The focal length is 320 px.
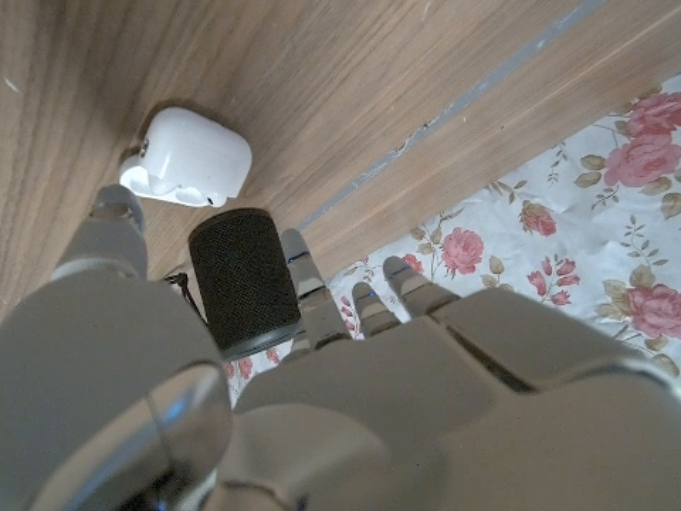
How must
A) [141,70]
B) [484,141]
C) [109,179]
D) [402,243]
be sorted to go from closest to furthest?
[141,70] → [109,179] → [484,141] → [402,243]

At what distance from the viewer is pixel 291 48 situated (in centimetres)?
14.7

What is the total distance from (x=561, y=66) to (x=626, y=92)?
0.176 metres

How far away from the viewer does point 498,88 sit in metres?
0.263

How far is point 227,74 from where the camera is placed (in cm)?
14.1

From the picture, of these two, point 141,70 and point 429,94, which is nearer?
point 141,70

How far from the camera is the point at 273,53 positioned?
0.144m

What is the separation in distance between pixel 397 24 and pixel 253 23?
0.075 meters

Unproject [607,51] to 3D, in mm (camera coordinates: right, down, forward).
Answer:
(205, -146, 287)

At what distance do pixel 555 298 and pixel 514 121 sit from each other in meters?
0.242

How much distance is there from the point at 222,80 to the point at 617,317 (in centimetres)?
49.4

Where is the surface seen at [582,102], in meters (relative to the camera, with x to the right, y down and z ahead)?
(0.237, -0.140, 0.363)

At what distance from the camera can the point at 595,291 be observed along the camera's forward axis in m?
0.438

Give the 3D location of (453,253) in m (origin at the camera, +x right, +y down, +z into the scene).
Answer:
(0.170, -0.002, 0.526)

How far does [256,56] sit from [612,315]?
1.587ft

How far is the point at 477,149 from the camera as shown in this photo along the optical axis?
35.6 centimetres

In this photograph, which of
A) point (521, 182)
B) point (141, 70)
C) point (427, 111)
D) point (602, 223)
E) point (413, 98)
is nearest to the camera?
point (141, 70)

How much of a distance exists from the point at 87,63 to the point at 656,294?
0.547 meters

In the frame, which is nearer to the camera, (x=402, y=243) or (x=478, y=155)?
(x=478, y=155)

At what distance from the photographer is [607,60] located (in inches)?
11.86

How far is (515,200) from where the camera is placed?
477 mm

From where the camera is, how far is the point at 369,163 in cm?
27.8

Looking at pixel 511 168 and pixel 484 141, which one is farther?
pixel 511 168
